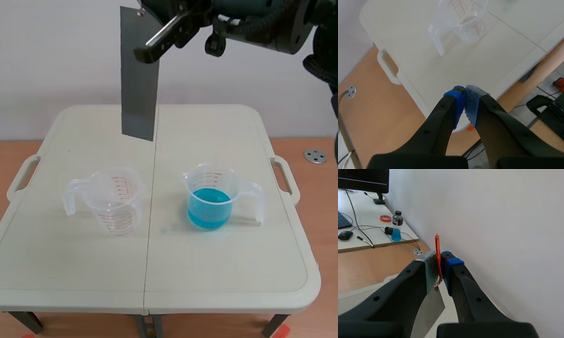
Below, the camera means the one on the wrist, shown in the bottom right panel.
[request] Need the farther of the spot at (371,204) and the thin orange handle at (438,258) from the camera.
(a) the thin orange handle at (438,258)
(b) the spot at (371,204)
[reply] b
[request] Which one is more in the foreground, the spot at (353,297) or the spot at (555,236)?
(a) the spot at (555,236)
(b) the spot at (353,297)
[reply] b
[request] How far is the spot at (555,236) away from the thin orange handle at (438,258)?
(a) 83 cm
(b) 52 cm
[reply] b
